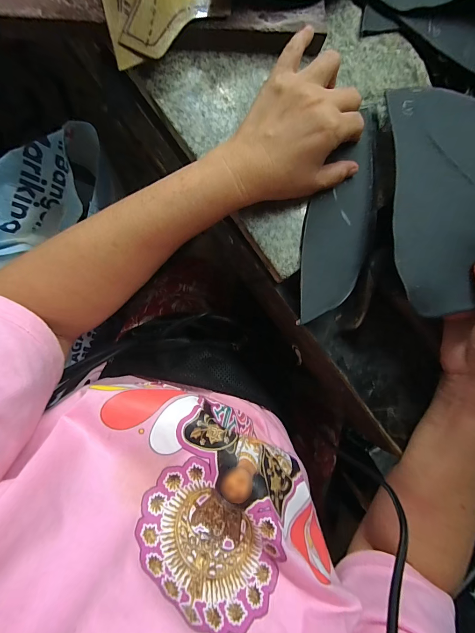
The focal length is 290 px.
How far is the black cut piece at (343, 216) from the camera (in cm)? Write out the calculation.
Edge pixels: (362, 111), (336, 309)
Actual size: about 19.2 cm
Size in the image = sqrt((362 - 336)^2 + (309 - 111)^2) = 200 px
Distance = focal length * actual size / size in the image = 290 * 19.2 / 200 = 27.8 cm
